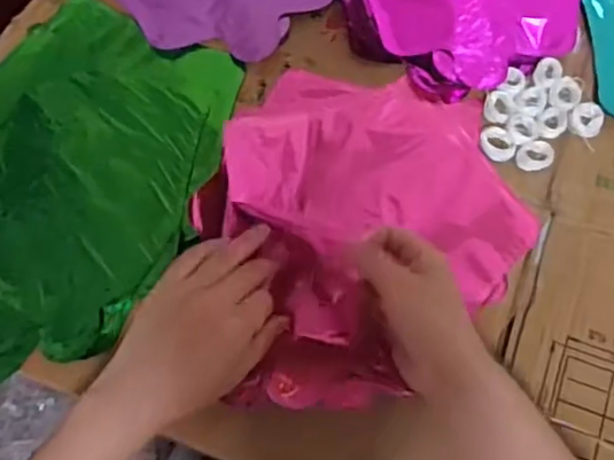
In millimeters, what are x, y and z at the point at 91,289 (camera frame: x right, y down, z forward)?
(-153, 40, 507)

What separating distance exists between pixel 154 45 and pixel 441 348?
34.5cm

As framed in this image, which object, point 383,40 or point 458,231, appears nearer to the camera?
point 458,231

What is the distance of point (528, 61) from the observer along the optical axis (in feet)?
1.781

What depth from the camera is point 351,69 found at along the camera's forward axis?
1.844 ft

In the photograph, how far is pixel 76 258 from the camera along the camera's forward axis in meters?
0.520

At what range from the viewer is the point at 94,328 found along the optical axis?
50.0cm

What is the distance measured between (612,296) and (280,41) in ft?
1.093

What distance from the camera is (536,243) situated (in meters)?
0.504

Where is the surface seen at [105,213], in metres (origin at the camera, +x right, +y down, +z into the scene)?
(-0.152, -0.014, 0.532)

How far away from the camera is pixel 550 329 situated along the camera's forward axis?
1.598 feet

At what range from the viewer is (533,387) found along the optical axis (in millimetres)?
477

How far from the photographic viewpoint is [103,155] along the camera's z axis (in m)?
0.546

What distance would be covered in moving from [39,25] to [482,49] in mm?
376

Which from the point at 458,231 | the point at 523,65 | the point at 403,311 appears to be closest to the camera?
the point at 403,311

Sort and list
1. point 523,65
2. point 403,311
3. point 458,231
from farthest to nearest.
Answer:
point 523,65
point 458,231
point 403,311

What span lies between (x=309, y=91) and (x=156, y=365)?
25.9cm

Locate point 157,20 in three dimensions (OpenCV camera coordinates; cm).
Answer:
(-12.7, -18.2, 58.3)

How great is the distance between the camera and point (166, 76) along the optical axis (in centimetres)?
56.3

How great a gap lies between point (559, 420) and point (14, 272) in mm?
405

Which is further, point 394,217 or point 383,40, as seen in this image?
point 383,40

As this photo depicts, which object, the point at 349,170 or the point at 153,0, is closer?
the point at 349,170

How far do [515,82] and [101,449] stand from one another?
39.9cm
